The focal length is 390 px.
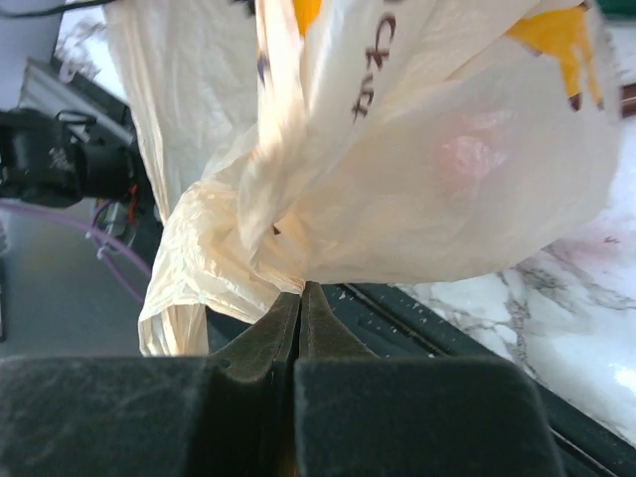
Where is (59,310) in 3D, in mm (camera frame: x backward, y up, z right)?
(-582, -105, -395)

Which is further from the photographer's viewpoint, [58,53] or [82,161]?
[58,53]

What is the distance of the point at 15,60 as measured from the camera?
57.4 centimetres

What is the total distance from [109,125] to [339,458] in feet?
1.868

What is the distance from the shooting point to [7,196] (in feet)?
1.203

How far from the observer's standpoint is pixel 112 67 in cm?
48.6

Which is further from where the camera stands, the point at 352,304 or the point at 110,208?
the point at 110,208

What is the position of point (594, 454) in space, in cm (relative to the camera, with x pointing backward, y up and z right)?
(-25.9, -14.4, 18.4)

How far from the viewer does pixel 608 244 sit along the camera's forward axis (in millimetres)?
247

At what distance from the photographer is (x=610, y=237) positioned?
0.246 m

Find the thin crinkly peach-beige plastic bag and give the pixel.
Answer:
[417,189]

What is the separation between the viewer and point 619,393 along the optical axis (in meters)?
0.249

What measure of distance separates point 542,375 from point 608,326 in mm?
54

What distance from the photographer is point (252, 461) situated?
0.187ft

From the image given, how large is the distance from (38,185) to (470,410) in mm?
442

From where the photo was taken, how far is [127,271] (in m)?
0.489

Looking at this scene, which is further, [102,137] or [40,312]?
[40,312]
